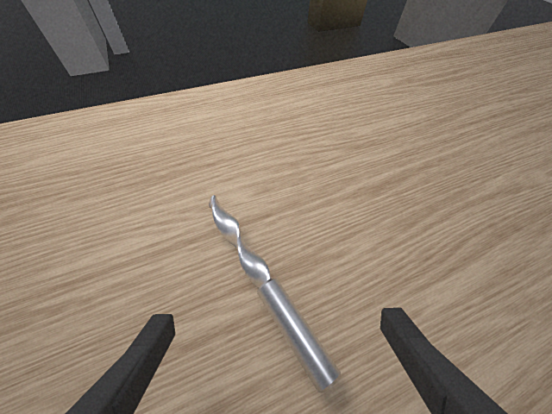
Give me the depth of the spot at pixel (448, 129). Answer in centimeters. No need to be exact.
21 cm
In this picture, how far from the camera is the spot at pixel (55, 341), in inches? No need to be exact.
4 in
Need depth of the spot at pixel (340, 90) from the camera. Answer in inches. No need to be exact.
9 in
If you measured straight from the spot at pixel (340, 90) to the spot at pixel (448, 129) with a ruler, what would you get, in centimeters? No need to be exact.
10 cm
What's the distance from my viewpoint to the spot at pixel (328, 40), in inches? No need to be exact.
82 in
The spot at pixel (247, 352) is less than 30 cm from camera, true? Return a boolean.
true
